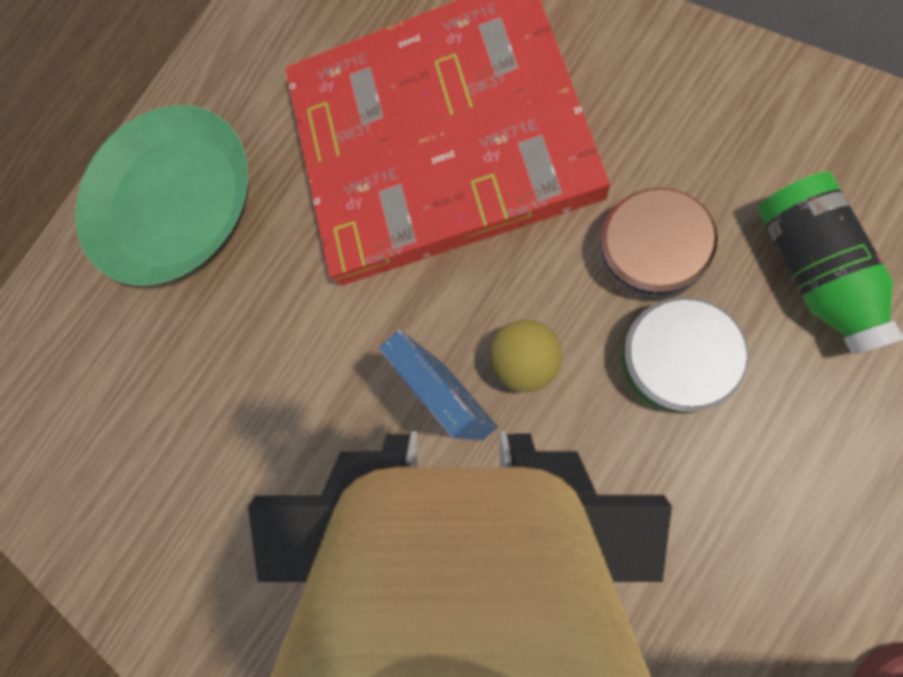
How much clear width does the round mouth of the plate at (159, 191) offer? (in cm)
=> 18.9
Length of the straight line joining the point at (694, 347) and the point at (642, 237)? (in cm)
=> 9.2
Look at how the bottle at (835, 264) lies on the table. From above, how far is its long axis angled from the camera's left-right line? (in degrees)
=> 72
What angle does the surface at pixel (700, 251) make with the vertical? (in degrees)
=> 90
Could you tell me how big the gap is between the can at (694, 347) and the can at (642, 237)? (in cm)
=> 0.6
